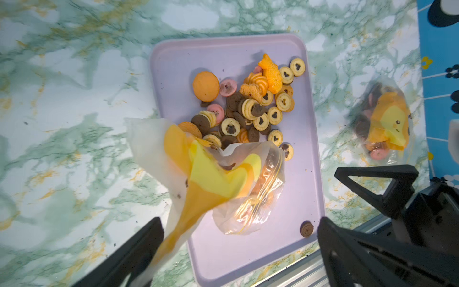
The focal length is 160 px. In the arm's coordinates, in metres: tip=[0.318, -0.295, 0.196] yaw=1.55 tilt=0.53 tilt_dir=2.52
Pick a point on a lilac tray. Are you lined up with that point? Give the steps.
Lilac tray: pixel (225, 256)
Going straight down, the gripper lands at: (202, 163)
Gap right in the picture ≈ 0.039 m
Gap up in the picture ≈ -0.160 m
Picture right, in the arm's axes = (cos(yaw), sin(yaw)) = (cos(1.55), sin(1.55)) = (0.021, 1.000)
Picture up, in the arm's axes = (-sin(yaw), cos(yaw)) = (-1.000, 0.021)
Move = gap right · picture right + gap up · picture up = 0.039 · (0.021, 1.000) + (-0.160) · (-1.000, 0.021) = (0.161, 0.036) m
Target = tip + move = (0.318, -0.295) + (0.161, 0.036) = (0.479, -0.259) m
Distance to move = √(0.161² + 0.036²) = 0.165 m
Lined up (within 0.02 m)? 0.165 ≥ 0.02, so no
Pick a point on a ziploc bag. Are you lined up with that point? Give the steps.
Ziploc bag: pixel (383, 124)
Going straight down, the gripper lands at: (202, 163)
Gap right in the picture ≈ 0.346 m
Gap up in the picture ≈ 0.059 m
Picture right, in the arm's axes = (cos(yaw), sin(yaw)) = (cos(1.55), sin(1.55)) = (0.021, 1.000)
Picture up, in the arm's axes = (-sin(yaw), cos(yaw)) = (-1.000, 0.021)
Move = gap right · picture right + gap up · picture up = 0.346 · (0.021, 1.000) + 0.059 · (-1.000, 0.021) = (-0.052, 0.347) m
Target = tip + move = (0.318, -0.295) + (-0.052, 0.347) = (0.266, 0.052) m
Distance to move = √((-0.052)² + 0.347²) = 0.351 m
Lined up (within 0.02 m)? 0.351 ≥ 0.02, so no
